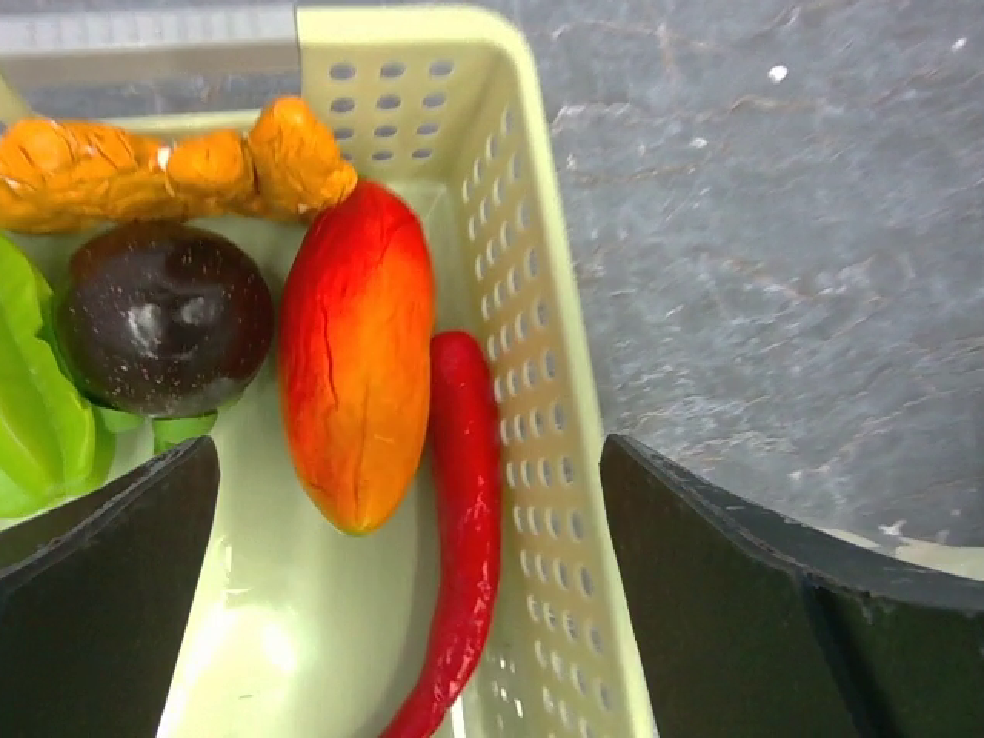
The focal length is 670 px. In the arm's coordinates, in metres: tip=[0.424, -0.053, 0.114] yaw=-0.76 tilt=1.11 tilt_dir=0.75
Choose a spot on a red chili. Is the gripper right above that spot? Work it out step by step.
Red chili: at (457, 525)
Where the gripper would land: (392, 469)
Error right in the picture ≈ 0.024 m
Error up in the picture ≈ -0.016 m
Picture right, in the arm's axes = (cos(yaw), sin(yaw)) = (cos(-0.76), sin(-0.76)) = (0.725, -0.689)
Picture up, in the arm's axes = (-sin(yaw), cos(yaw)) = (0.689, 0.725)
Move = error right × picture right + error up × picture up = 0.024 × (0.725, -0.689) + (-0.016) × (0.689, 0.725) = (0.006, -0.028) m
Goal = tip + move = (0.424, -0.053) + (0.006, -0.028) = (0.430, -0.081) m
Length of the move = √(0.006² + (-0.028)²) = 0.029 m
Lined up (within 0.02 m)? 0.029 ≥ 0.02, so no
